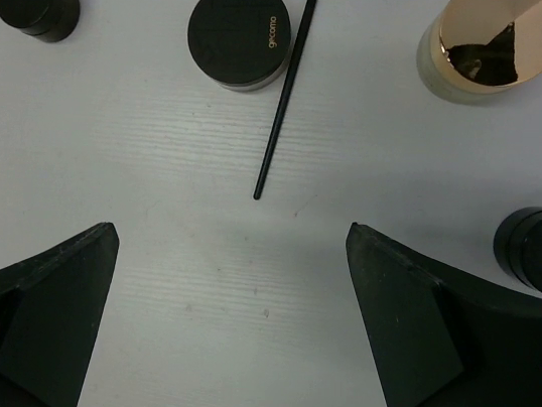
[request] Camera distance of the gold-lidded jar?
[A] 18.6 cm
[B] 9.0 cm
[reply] A
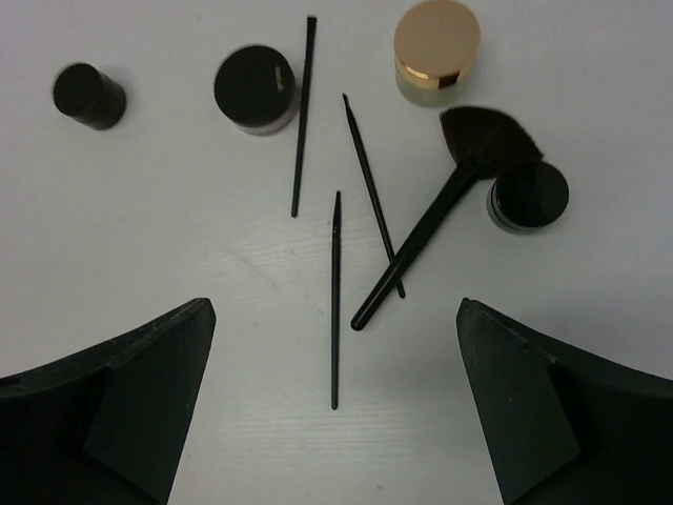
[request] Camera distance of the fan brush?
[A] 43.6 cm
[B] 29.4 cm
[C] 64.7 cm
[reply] B
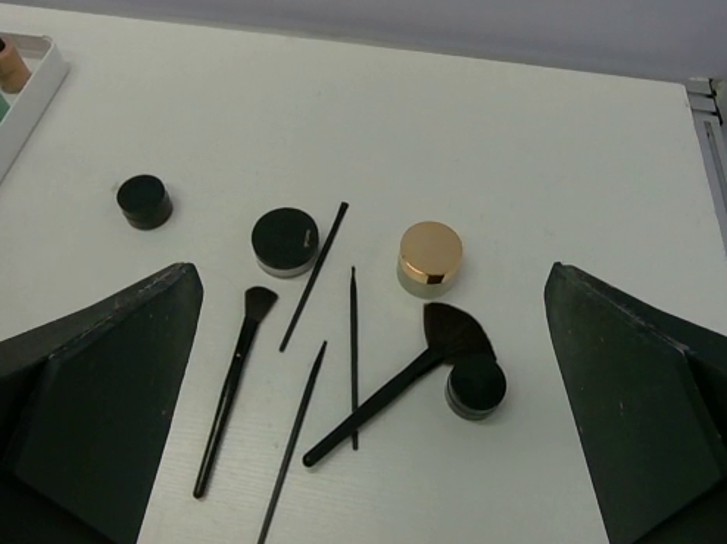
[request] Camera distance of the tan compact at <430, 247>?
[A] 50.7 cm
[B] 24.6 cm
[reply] A
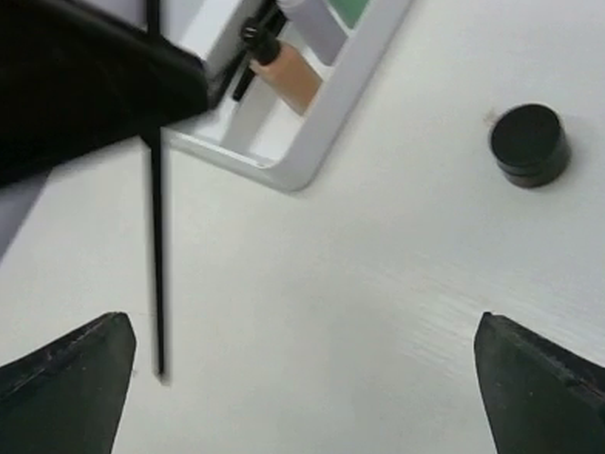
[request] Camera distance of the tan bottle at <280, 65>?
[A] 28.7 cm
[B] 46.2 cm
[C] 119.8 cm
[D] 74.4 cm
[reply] B
